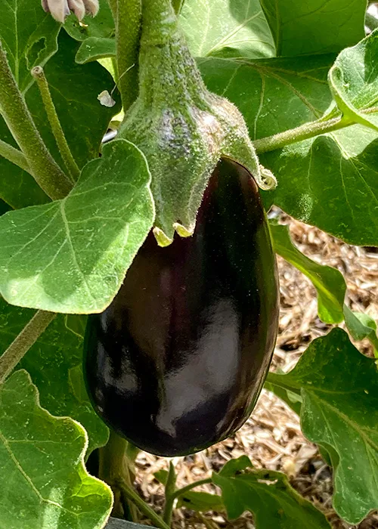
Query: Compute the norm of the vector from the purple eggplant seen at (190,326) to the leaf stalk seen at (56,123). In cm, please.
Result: 11.9 centimeters
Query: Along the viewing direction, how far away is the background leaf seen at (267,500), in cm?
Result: 86.2 centimeters
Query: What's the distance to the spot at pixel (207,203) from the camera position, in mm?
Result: 560 millimeters
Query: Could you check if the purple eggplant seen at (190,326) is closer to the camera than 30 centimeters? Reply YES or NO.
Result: NO
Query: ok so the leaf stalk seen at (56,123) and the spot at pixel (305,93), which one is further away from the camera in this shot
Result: the spot at pixel (305,93)
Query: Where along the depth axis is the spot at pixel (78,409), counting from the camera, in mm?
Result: 690 millimeters
